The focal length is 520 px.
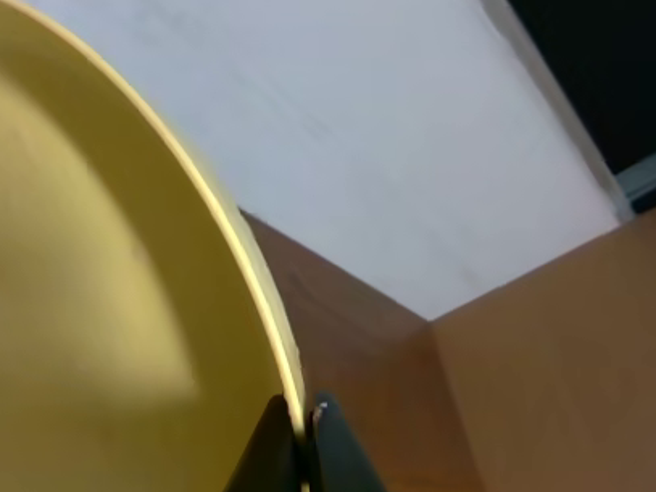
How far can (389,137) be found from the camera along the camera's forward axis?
63.3 centimetres

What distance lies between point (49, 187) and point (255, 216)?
1.870 ft

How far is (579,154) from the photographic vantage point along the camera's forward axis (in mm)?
734

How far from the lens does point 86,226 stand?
12.5 centimetres

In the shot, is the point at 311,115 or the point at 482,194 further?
the point at 482,194

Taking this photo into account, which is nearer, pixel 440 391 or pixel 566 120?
pixel 566 120

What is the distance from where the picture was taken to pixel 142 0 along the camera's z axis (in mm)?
437

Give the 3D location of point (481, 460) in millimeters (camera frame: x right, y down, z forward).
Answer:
(250, 353, 880)

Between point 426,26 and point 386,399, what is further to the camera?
point 386,399

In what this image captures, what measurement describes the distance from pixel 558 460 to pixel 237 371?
2.812ft

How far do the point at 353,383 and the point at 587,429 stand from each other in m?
0.398

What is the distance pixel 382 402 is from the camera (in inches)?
28.44

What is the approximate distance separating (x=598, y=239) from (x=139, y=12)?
808mm

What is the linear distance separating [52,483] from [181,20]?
42.2 centimetres

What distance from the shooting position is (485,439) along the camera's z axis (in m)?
0.891

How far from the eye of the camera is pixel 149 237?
119mm

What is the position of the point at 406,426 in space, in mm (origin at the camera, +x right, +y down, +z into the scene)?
(109, 253, 742)

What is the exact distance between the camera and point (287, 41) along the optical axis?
506 millimetres

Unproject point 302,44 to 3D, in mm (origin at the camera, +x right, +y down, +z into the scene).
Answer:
(-26, -199, 513)

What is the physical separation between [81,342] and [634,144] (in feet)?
2.738

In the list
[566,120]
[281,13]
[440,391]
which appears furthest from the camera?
[440,391]

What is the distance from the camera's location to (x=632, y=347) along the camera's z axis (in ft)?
2.734

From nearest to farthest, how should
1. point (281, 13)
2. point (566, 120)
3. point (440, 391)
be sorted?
point (281, 13)
point (566, 120)
point (440, 391)
